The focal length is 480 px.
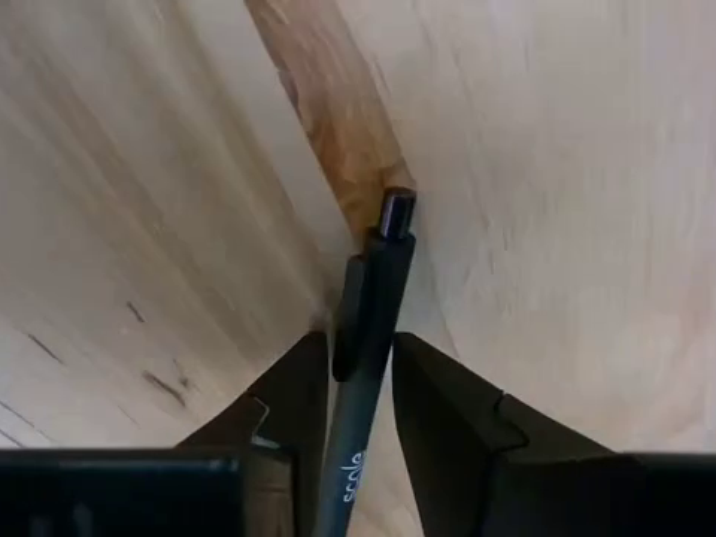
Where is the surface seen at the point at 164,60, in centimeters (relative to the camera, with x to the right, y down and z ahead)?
(-3.1, -3.3, 7.5)

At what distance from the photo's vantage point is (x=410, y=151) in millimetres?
96

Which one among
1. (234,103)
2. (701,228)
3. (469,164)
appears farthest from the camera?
(701,228)

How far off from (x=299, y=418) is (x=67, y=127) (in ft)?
0.192

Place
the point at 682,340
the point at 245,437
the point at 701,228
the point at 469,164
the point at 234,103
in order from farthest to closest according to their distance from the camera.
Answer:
the point at 682,340
the point at 701,228
the point at 469,164
the point at 234,103
the point at 245,437

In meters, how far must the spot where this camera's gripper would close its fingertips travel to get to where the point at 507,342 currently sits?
0.042

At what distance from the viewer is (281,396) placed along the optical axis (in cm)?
7.1

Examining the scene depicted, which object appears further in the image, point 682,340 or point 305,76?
point 682,340

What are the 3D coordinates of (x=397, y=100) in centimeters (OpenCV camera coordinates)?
(0.7, -3.1, 9.1)

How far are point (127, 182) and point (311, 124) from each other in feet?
0.111

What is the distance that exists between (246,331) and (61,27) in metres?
0.063

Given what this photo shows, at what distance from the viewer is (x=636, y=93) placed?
0.354 feet

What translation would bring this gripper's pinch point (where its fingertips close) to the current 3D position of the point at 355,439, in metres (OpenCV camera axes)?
(-0.003, 0.021, 0.005)

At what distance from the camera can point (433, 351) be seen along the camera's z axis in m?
0.093

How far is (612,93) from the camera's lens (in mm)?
106

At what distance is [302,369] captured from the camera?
0.270 feet

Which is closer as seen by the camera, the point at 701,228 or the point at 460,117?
the point at 460,117

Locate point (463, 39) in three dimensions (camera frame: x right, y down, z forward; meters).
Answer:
(0.019, -0.042, 0.090)

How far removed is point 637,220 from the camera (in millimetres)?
126

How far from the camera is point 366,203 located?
0.098 metres

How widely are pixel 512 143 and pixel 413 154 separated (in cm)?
2.2

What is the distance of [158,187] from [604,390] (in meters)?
0.143

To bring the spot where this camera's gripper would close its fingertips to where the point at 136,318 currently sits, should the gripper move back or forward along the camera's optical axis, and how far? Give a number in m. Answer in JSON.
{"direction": "back", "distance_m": 0.017}

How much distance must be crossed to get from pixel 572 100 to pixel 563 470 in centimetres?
8.3

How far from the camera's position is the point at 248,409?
67 millimetres

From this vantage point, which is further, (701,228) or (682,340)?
(682,340)

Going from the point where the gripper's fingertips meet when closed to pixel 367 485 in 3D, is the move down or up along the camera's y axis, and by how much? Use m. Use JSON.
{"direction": "down", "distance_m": 0.042}
